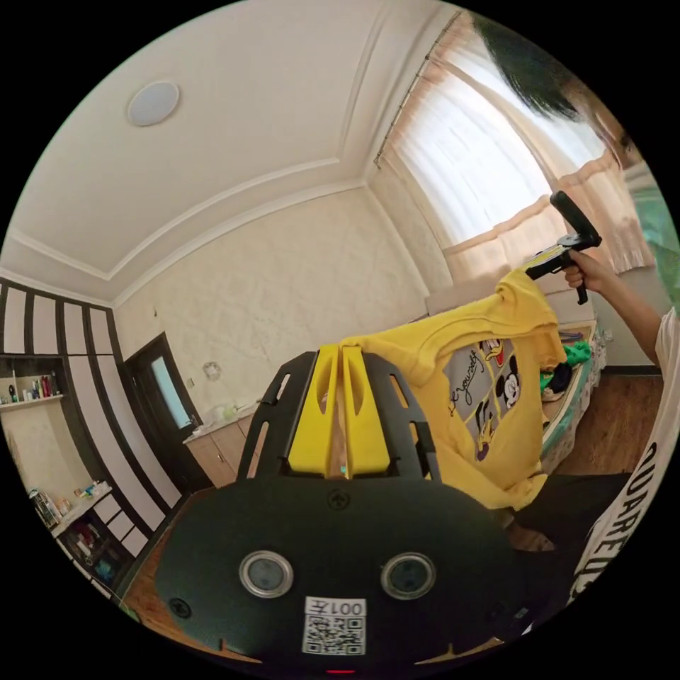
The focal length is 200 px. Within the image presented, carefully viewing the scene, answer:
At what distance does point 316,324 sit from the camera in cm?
247.8

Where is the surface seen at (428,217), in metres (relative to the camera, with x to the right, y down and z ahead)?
(1.020, -1.518, 1.984)

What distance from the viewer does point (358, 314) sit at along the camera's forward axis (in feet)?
8.461

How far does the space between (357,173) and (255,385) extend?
3.435m

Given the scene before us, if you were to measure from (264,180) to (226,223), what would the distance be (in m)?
0.810

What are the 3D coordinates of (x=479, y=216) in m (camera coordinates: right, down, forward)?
(1.347, -1.259, 1.442)

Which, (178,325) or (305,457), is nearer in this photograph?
(305,457)

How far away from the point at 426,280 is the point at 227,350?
9.362 ft

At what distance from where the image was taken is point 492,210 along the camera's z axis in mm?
1290

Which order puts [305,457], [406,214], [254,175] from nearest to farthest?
[305,457], [254,175], [406,214]

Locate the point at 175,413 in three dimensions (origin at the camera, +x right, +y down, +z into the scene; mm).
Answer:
(-2449, 1004, 2182)

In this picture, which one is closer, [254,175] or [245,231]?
[254,175]

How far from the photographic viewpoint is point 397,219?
8.196 ft

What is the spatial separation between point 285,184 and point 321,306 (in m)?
1.772

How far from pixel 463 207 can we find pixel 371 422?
238.8cm

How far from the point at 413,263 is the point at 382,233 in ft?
2.087

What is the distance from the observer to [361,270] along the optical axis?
101.99 inches

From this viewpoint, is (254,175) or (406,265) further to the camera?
(406,265)

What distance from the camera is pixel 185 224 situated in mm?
1762

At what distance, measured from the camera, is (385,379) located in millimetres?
93

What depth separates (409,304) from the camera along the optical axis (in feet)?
8.917

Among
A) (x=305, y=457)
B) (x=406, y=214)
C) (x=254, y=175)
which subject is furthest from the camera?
(x=406, y=214)

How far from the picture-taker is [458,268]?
202.7cm
